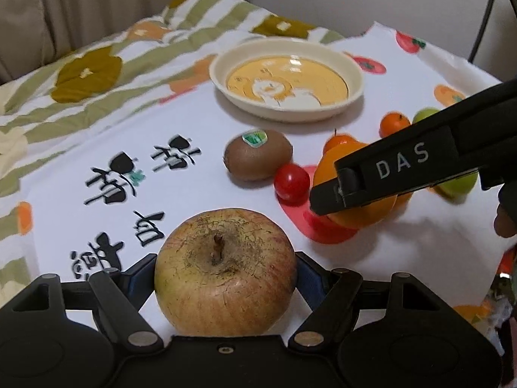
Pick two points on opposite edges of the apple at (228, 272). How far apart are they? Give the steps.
Real size ~ 6.4 cm
Endpoints: (154, 272), (296, 272)
Size in the image = 296 - 154 = 142 px
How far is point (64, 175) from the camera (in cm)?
29.2
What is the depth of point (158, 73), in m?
0.741
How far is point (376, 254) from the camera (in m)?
0.203
